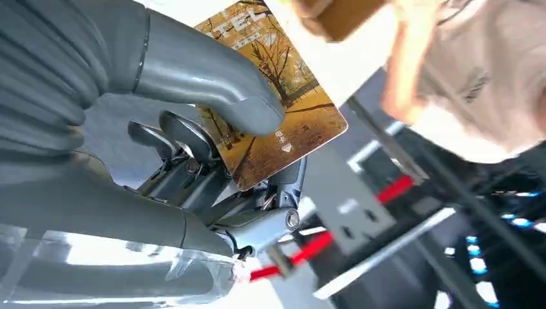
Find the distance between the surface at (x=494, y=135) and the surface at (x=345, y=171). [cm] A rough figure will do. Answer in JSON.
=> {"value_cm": 50}
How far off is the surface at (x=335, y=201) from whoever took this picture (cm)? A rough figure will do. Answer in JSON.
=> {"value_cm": 107}
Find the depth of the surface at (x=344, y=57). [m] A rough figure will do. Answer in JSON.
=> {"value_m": 0.49}
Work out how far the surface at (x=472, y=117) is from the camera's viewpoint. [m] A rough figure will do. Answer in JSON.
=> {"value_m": 0.72}
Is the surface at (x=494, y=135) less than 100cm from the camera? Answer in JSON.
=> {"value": true}
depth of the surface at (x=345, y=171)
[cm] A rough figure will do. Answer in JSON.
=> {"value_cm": 109}
